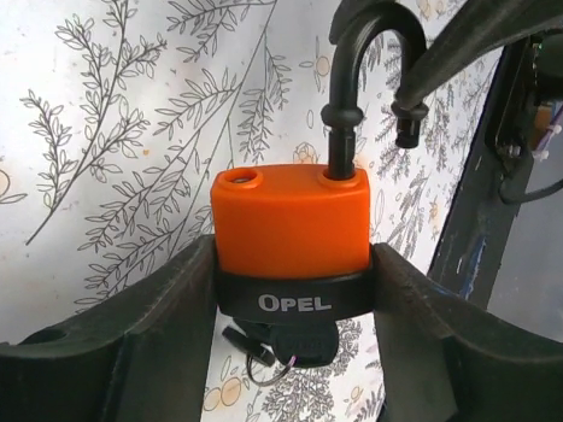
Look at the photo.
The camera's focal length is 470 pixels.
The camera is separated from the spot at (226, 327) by 0.197 m.
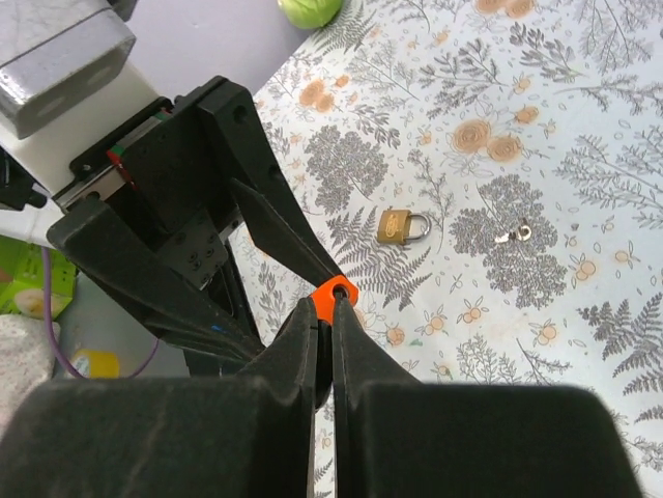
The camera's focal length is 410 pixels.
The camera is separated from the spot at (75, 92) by 0.130 m.
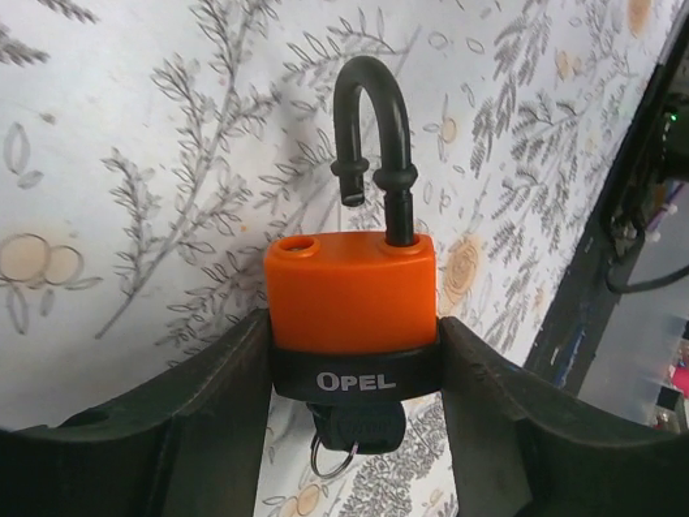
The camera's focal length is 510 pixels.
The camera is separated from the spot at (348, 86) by 0.123 m.
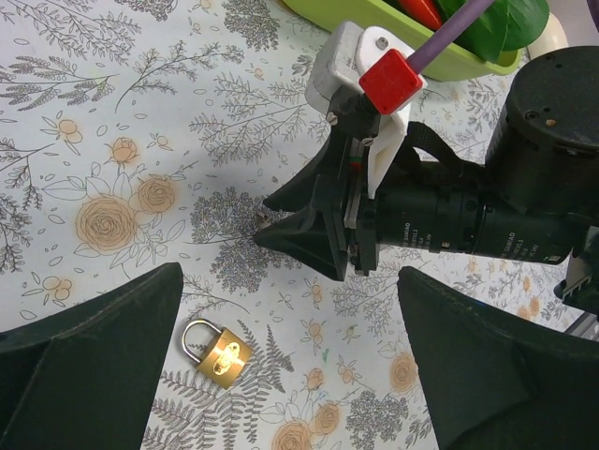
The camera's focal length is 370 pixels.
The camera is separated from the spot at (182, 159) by 0.293 m.
